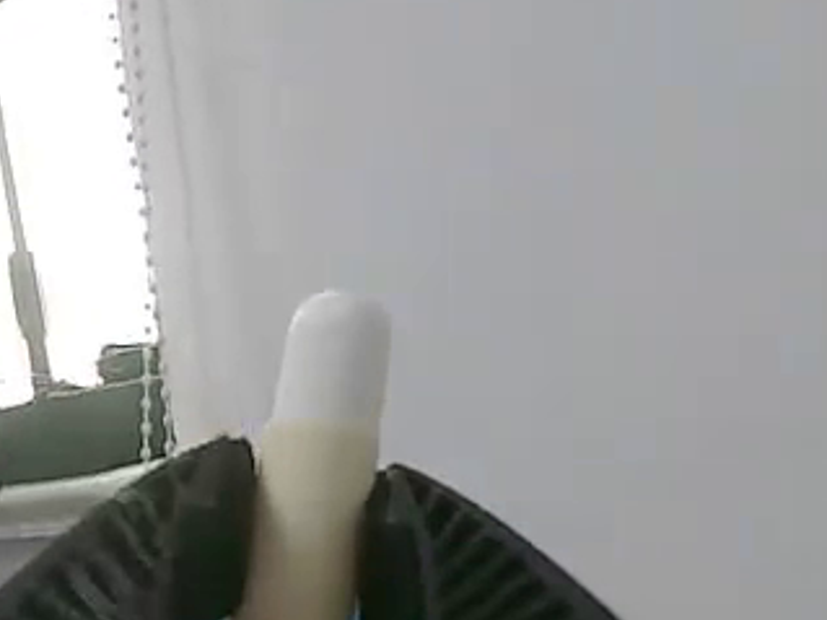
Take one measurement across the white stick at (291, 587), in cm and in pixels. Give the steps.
Actual size ≈ 1.1 cm
Edges: (247, 580), (354, 598)
Apparent size = sqrt((354 - 247)^2 + (598 - 580)^2) = 109 px
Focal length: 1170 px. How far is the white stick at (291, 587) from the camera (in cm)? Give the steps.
Depth = focal length * actual size / apparent size = 1170 * 1.1 / 109 = 11.8 cm
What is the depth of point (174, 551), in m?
0.108
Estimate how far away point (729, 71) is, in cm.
41.7
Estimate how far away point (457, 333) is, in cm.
50.4
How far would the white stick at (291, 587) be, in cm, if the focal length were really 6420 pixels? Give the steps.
Depth = focal length * actual size / apparent size = 6420 * 1.1 / 109 = 64.8 cm
